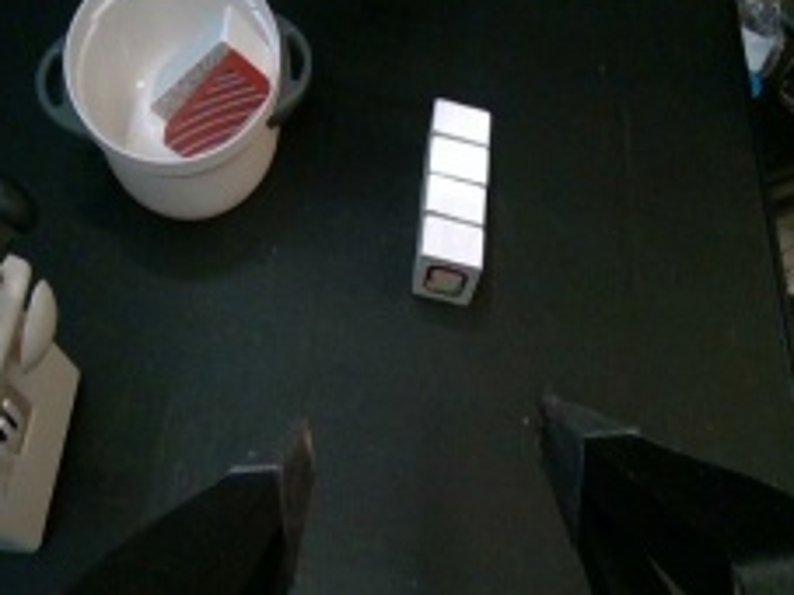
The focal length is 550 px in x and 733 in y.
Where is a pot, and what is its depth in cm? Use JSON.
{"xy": [124, 71], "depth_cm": 32.4}
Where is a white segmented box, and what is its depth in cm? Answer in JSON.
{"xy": [456, 197], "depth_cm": 32.4}
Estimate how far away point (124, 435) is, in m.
0.29
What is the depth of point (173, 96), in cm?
31.3
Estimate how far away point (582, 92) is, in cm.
40.8
